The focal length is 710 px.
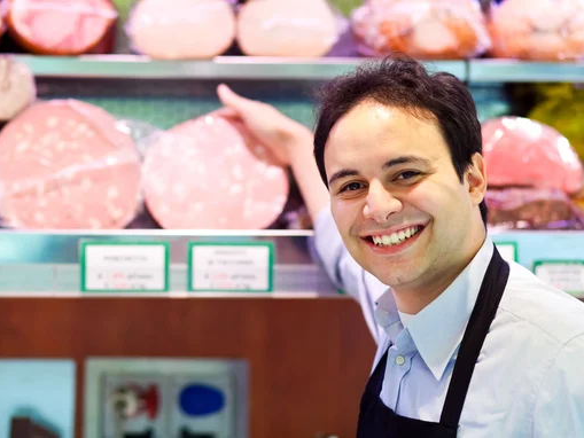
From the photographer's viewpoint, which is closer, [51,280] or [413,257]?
[413,257]

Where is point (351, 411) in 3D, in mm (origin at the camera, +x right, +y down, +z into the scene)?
(136, 437, 1613)

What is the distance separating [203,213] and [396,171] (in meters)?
0.63

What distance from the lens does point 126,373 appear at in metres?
1.68

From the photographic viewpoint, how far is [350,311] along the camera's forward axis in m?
1.60

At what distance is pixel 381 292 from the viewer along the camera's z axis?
4.24 ft

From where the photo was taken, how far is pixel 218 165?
1528mm

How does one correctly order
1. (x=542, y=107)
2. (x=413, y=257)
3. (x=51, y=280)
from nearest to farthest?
1. (x=413, y=257)
2. (x=51, y=280)
3. (x=542, y=107)

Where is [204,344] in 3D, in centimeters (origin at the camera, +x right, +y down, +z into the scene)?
(-20, 28, 159)

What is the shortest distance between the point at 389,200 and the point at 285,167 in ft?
2.05

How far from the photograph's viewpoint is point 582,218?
4.97 ft

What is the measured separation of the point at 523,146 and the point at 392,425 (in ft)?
2.42

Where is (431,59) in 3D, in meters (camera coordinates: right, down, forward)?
(0.30, -0.34, 1.53)

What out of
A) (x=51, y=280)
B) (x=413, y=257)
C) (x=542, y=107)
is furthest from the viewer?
(x=542, y=107)

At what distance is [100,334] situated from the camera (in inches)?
62.0

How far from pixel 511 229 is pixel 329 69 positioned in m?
0.51

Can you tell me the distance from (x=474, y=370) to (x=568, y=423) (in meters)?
0.15

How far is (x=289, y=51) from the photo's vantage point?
1.52m

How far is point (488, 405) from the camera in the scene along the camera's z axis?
3.15 feet

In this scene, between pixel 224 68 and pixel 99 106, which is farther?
pixel 99 106

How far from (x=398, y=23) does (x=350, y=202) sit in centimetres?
65

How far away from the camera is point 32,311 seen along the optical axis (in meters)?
1.56

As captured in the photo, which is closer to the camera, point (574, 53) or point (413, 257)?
point (413, 257)
